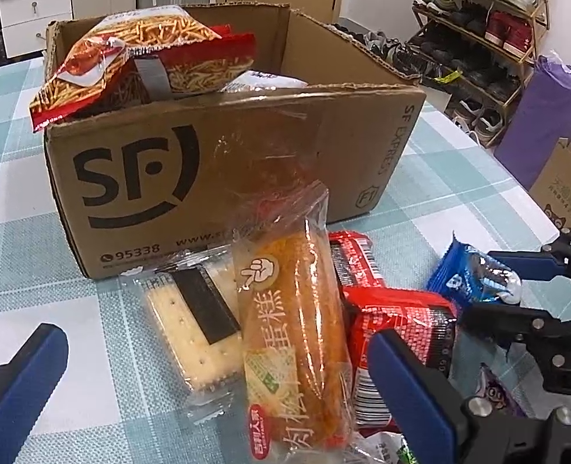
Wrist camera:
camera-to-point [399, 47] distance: 1825 mm
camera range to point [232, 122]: 148 mm
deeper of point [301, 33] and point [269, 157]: point [301, 33]
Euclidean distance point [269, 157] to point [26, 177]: 197 mm
